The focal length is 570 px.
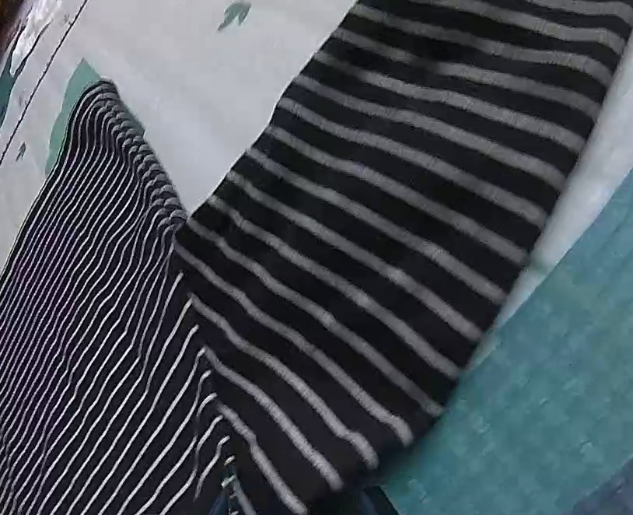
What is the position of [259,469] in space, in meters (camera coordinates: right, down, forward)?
(-0.017, 0.063, 0.162)

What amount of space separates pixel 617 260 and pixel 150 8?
0.36m

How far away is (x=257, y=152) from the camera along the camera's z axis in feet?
0.71

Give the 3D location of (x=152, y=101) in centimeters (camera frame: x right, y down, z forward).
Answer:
(-9.4, -9.4, 32.2)

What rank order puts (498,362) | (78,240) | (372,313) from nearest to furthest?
(498,362), (372,313), (78,240)

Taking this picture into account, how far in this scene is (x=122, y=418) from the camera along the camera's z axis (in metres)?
0.24

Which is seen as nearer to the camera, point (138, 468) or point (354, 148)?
point (354, 148)

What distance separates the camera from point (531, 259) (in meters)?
0.14

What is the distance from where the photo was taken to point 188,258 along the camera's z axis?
0.23 meters

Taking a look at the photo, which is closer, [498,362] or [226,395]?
[498,362]

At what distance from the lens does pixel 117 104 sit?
340 millimetres

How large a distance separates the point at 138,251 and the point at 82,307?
58mm

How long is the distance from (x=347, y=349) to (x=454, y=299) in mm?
36

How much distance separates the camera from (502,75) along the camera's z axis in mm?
161

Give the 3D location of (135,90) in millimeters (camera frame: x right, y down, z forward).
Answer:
(-112, -109, 345)

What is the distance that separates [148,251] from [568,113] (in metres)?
0.19

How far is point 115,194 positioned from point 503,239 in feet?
0.74

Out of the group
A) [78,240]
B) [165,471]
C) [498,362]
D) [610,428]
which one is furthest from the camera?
[78,240]

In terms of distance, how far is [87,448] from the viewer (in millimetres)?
251

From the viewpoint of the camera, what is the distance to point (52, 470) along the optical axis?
273 mm

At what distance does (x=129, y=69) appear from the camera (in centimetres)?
36.4

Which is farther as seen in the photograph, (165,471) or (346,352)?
(165,471)

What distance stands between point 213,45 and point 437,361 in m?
0.22
